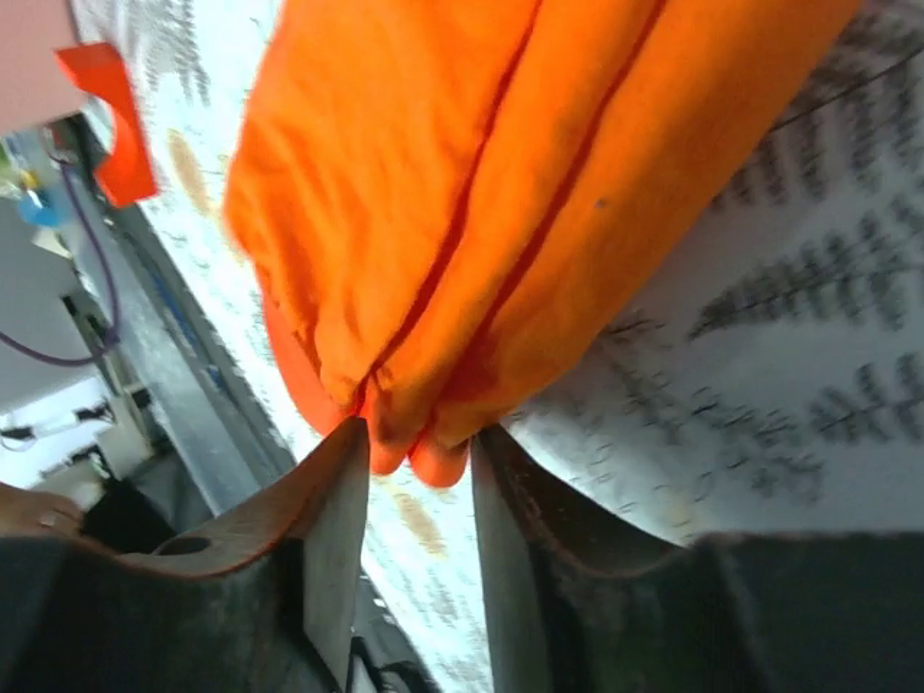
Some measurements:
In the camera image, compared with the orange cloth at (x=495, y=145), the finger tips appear lower.
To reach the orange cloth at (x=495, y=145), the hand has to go right.
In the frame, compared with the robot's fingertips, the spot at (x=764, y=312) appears higher.
